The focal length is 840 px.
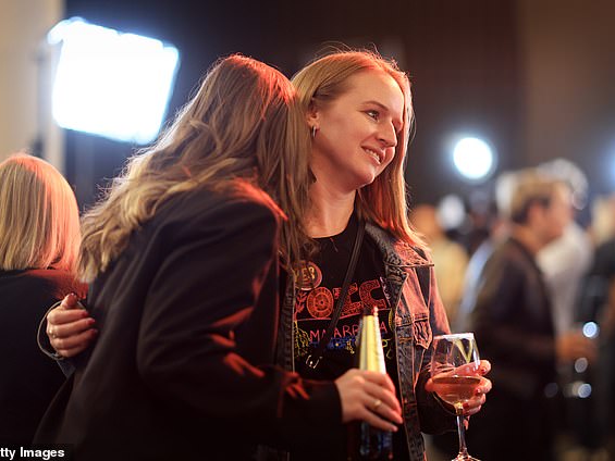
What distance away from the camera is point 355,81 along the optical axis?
2.20 metres

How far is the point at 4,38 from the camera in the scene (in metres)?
5.20

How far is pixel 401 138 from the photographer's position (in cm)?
231

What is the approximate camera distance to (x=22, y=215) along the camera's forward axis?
238 centimetres

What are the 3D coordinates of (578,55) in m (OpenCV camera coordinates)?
(3.34, -2.15, 10.37)

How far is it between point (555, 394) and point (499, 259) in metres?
0.85

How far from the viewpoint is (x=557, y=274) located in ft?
20.1

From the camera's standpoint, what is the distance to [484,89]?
10082 millimetres

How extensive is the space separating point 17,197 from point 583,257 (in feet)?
16.9

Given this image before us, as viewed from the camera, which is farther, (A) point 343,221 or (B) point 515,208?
(B) point 515,208

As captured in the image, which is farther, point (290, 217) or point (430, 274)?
point (430, 274)

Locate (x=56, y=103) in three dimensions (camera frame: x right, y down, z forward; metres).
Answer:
(-1.37, -0.69, 4.59)

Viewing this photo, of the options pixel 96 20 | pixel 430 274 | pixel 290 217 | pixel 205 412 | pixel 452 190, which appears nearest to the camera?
pixel 205 412

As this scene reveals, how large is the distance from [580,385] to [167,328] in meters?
4.21

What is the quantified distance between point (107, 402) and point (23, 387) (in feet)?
2.27

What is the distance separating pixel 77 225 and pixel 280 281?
2.69 ft

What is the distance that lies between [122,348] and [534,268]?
3197 mm

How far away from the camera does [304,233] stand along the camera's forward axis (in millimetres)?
1998

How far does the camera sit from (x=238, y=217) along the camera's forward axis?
65.5 inches

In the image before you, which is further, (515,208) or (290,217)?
(515,208)

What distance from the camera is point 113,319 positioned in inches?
67.5

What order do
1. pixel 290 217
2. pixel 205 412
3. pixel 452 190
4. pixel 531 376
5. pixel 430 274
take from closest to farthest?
pixel 205 412
pixel 290 217
pixel 430 274
pixel 531 376
pixel 452 190

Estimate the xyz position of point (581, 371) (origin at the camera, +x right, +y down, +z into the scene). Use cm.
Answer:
(179, 92, 549)
